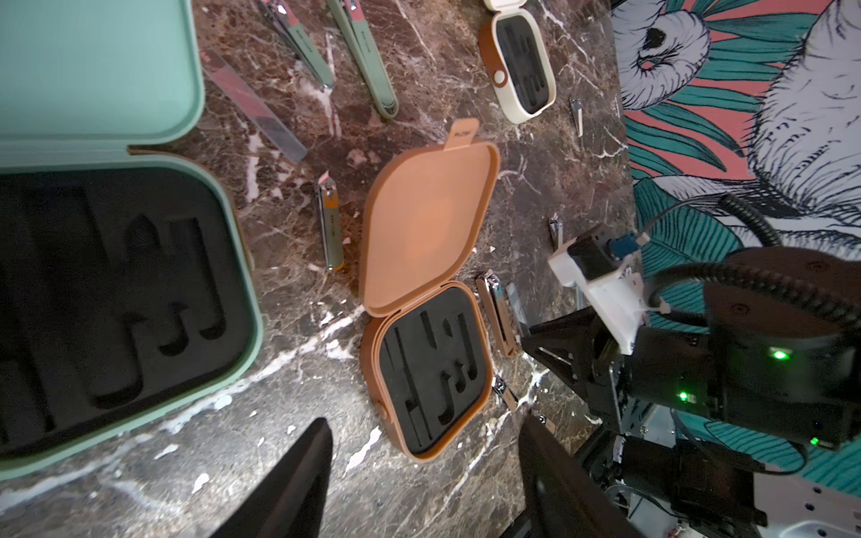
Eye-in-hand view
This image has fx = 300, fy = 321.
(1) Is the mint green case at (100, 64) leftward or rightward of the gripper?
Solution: left
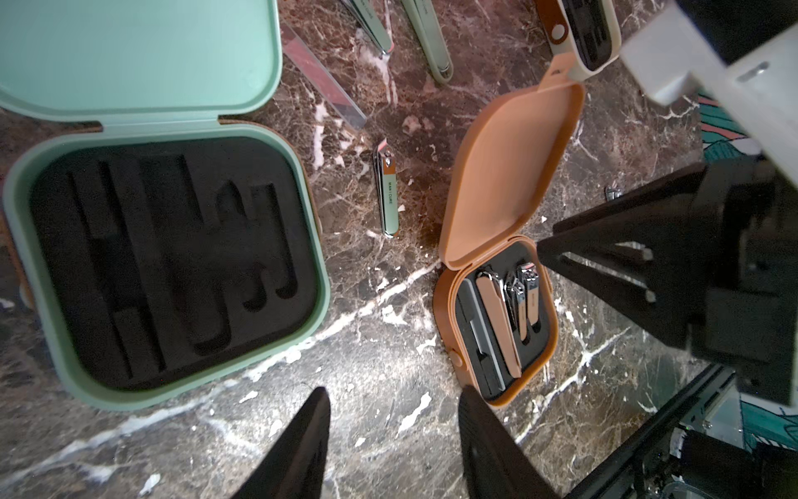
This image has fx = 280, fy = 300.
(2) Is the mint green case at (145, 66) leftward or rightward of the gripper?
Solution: left
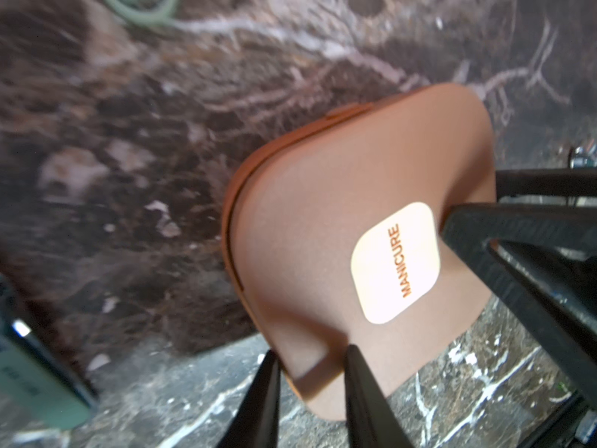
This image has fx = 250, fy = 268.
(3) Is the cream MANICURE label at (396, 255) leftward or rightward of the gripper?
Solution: right
